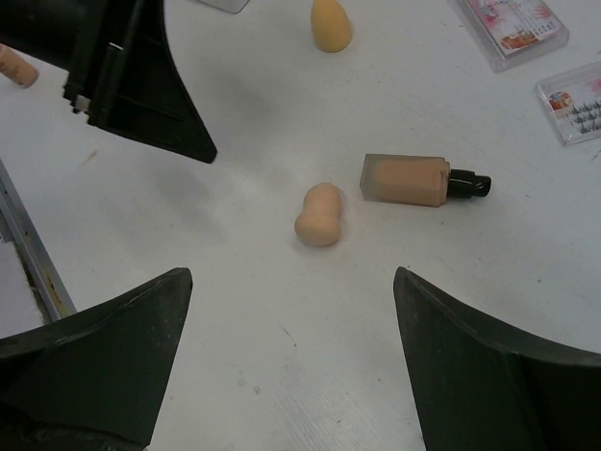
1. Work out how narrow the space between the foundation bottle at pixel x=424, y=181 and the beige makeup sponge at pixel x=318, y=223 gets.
2 centimetres
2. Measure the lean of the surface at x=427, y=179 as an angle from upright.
86°
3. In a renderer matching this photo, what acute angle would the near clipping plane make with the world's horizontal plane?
28°
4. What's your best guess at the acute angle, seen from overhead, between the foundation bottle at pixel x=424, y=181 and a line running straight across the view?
15°
